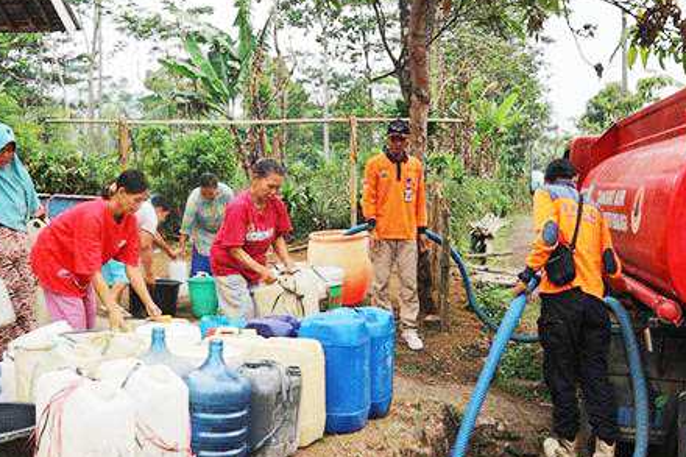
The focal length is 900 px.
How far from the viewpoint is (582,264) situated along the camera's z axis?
579cm

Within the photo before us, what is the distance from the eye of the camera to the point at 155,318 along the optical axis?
560 cm

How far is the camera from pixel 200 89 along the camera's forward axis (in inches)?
722

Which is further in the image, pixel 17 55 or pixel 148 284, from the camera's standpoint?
pixel 17 55

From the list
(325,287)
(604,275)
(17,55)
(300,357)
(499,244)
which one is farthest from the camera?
(17,55)

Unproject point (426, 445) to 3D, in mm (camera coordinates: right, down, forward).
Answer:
(568, 1486, 6314)

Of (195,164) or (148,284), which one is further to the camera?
(195,164)

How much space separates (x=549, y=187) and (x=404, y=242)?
2411mm

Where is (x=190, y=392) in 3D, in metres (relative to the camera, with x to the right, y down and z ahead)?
(-0.75, 0.81, 4.48)

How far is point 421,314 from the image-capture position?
9377 mm

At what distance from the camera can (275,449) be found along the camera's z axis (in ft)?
16.2

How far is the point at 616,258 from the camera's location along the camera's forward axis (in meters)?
5.97

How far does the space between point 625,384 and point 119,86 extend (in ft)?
131

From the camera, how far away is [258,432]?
4.83 m

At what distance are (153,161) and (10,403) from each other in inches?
492

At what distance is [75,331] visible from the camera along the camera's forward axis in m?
5.33

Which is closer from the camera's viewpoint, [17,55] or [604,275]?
[604,275]

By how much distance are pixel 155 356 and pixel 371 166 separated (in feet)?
12.8

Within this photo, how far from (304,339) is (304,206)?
11.1m

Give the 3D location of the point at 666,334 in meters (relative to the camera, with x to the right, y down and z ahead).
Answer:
(1.98, 0.65, 5.67)

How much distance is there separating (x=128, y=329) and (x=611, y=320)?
3083mm

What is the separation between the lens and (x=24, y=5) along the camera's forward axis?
10.8 metres

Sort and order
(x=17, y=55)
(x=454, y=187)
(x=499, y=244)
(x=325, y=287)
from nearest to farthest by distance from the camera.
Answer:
(x=325, y=287), (x=454, y=187), (x=499, y=244), (x=17, y=55)
